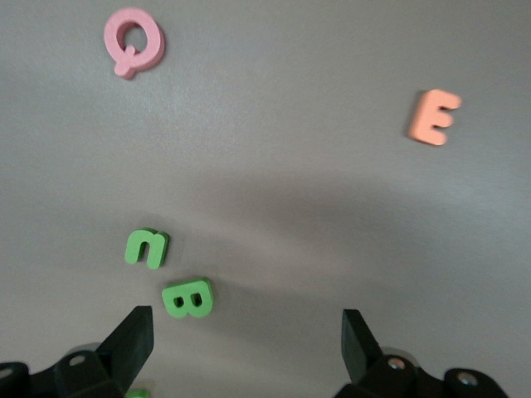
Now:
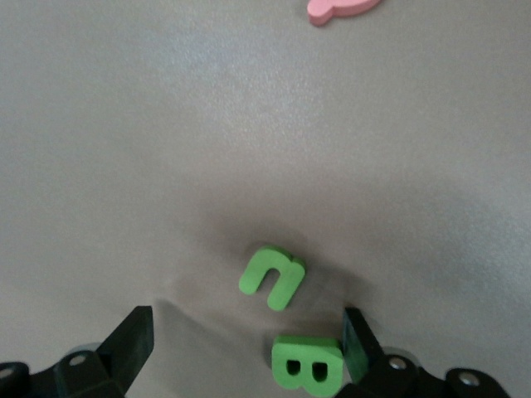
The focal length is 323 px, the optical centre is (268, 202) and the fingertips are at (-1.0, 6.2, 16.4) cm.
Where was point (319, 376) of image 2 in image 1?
[197, 303]
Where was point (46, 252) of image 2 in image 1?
out of view
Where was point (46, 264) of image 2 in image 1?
out of view
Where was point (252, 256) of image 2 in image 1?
[128, 237]
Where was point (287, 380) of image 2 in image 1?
[177, 311]
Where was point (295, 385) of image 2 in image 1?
[184, 313]
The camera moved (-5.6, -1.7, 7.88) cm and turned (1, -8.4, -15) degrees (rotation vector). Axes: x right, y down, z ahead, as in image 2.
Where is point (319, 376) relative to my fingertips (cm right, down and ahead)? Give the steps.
Match in image 1: (197, 303)
Lens distortion: small
With the camera's turn undone = (197, 303) rotated by (-1, 8.4, 15) degrees = (221, 291)
Shift in x = 221 - 319 = -98 px
Pixels from centre = 221 - 268 = -47 px
Depth = (focal length × move right - pixels from centre × move ahead) / shift = (323 × (-5.6) - (-47) × 7.88) / (-98) = (-1808.8 - (-370.36)) / (-98) = -1438.44 / (-98) = 14.7 cm
Right of the camera = (x - centre x) × depth / focal length = (319 - 268) × 14.7 / 323 = 2.3 cm
Down from the camera = (y - centre y) × depth / focal length = (376 - 202) × 14.7 / 323 = 7.9 cm
From the fingertips = (right, down, depth) - fingertips = (2.3, 7.9, 14.7) - (-1.0, 6.2, 16.4) = (3.3, 1.7, -1.7) cm
Would closing now pinch that exact spot? maybe
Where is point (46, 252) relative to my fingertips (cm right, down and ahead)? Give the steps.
Match in image 1: out of view, so can't triangulate
Depth by eye ≈ 16.5 cm
Right of the camera ≈ -11.5 cm
Down from the camera ≈ 2.6 cm
From the fingertips = (right, down, depth) - fingertips = (-11.5, 2.6, 16.5) - (-1.0, 6.2, 16.4) = (-10.5, -3.6, 0.1) cm
Would closing now pinch that exact spot? no
